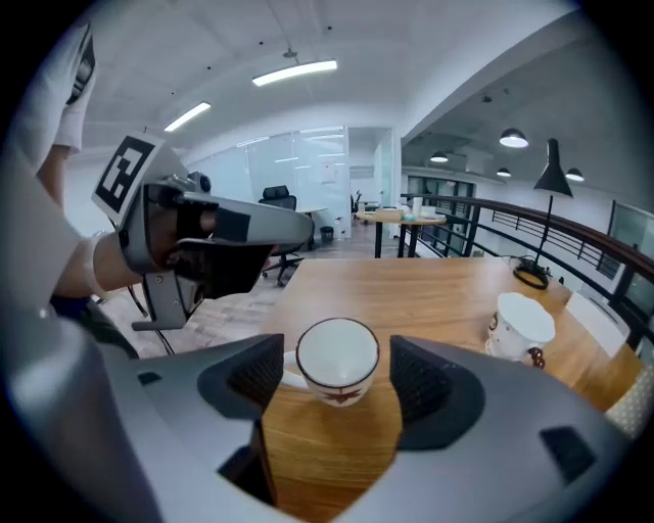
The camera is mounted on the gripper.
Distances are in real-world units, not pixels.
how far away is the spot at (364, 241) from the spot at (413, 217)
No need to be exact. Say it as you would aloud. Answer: One hundred ninety centimetres.
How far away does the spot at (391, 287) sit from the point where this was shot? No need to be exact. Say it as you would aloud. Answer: Thirty-seven centimetres.
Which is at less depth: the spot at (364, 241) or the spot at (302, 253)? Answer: The spot at (302, 253).
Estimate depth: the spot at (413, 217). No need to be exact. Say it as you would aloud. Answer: One hundred twenty-three centimetres.
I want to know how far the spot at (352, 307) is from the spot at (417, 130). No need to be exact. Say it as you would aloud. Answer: Three hundred nine centimetres.
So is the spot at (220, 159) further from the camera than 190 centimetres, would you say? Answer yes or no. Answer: Yes.
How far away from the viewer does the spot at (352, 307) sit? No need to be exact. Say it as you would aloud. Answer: Thirty-one centimetres.
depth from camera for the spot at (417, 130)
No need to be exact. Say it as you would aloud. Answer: One hundred ninety-two centimetres.
